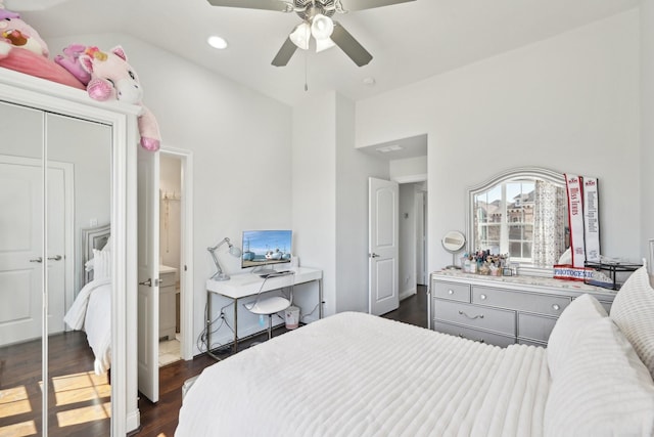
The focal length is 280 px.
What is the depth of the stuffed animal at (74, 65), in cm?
160.8
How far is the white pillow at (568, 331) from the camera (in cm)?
111.2
